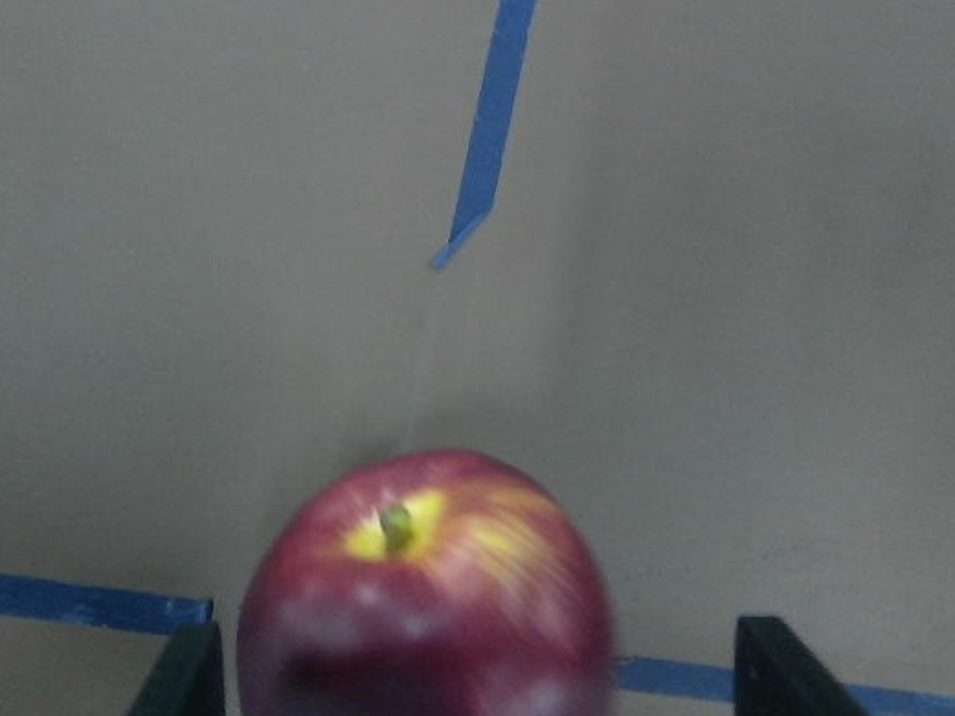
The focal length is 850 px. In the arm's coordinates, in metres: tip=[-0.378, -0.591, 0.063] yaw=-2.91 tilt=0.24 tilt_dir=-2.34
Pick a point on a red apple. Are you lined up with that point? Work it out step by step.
Red apple: at (425, 619)
Where the gripper would land: (431, 586)
Offset right in the image: about -0.003 m
Offset up in the image: about -0.007 m
Image right, in the arm's axes = (cos(yaw), sin(yaw)) = (cos(-2.91), sin(-2.91)) = (-0.973, -0.230)
Image up, in the arm's axes = (-sin(yaw), cos(yaw)) = (0.230, -0.973)
Move = offset right * image right + offset up * image up = -0.003 * (-0.973, -0.230) + (-0.007) * (0.230, -0.973) = (0.001, 0.008) m
Goal = tip + move = (-0.378, -0.591) + (0.001, 0.008) = (-0.377, -0.583) m
Distance to move = sqrt(0.001^2 + 0.008^2) = 0.008 m
Lined up (within 0.02 m)? 0.008 < 0.02, so yes
